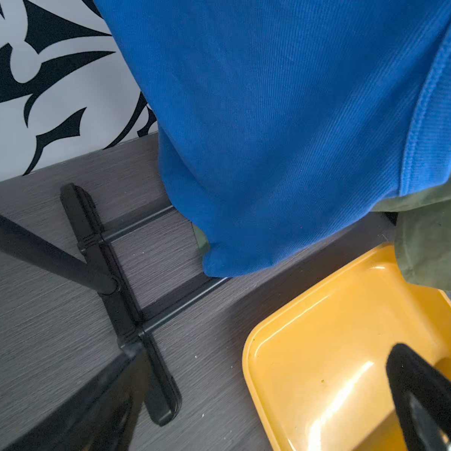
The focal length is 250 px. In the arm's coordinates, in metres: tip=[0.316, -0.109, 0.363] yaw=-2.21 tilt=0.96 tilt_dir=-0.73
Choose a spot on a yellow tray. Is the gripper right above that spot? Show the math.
Yellow tray: pixel (317, 350)
Where the gripper would land: (233, 360)
Gap right in the image ≈ 0.139 m
Gap up in the image ≈ 0.014 m
Image right, in the arm's axes = (cos(yaw), sin(yaw)) = (cos(-2.21), sin(-2.21)) = (-0.597, -0.803)
Image up, in the arm's axes = (-sin(yaw), cos(yaw)) = (0.803, -0.597)
Move = gap right × image right + gap up × image up = 0.139 × (-0.597, -0.803) + 0.014 × (0.803, -0.597) = (-0.072, -0.120) m
Target = tip + move = (0.316, -0.109) + (-0.072, -0.120) = (0.244, -0.229) m
Length of the move = √((-0.072)² + (-0.120)²) = 0.140 m
Lined up (within 0.02 m)? 0.140 ≥ 0.02, so no
